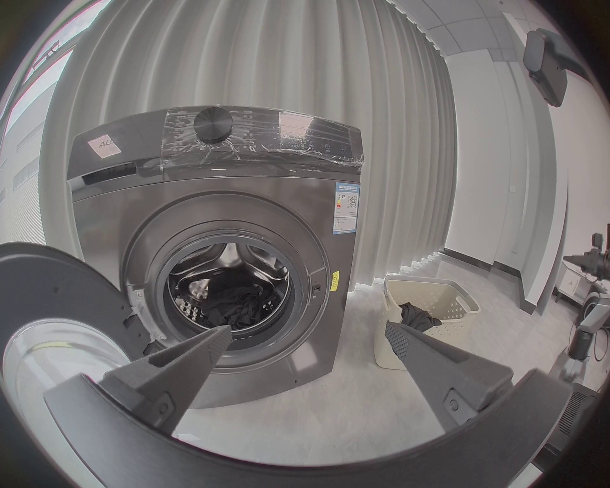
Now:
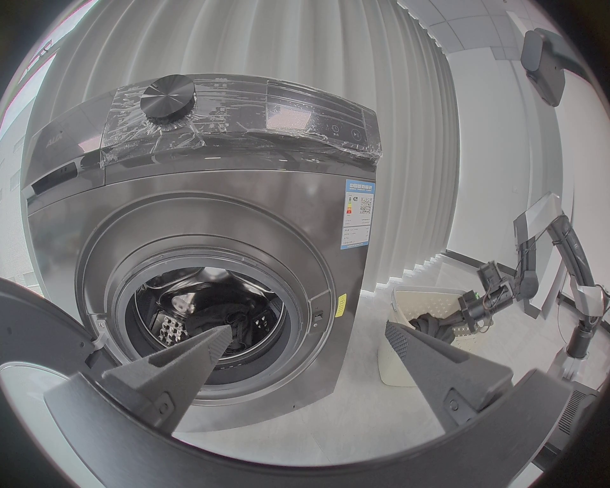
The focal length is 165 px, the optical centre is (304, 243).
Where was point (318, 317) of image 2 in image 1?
[316, 290]
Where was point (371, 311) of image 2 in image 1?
[368, 302]
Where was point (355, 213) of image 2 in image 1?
[343, 207]
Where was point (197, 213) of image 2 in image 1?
[232, 204]
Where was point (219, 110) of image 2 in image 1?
[248, 135]
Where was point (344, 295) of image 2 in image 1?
[337, 272]
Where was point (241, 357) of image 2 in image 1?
[251, 330]
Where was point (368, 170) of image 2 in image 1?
[354, 175]
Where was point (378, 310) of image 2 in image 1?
[375, 302]
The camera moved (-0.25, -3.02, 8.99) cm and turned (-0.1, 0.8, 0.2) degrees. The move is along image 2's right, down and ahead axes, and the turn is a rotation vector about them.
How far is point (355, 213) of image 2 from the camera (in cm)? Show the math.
In image 1: (343, 207)
Lens distortion: small
Corrected for the turn = (343, 207) rotated by (0.1, -0.8, -0.2) degrees = (340, 207)
Disparity in x = 340 − 355 = -15 px
Pixels from centre = 340 − 304 = 36 px
Depth = (focal length × move right − pixels from centre × move ahead) / disparity = (165 × (-0.25) − 36 × 8.99) / (-15) = (-41.25 − 323.64) / (-15) = -364.89 / (-15) = 24.3 cm
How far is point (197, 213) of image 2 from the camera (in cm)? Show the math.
In image 1: (232, 204)
Lens distortion: too large to triangulate
Depth ≈ 16.4 cm
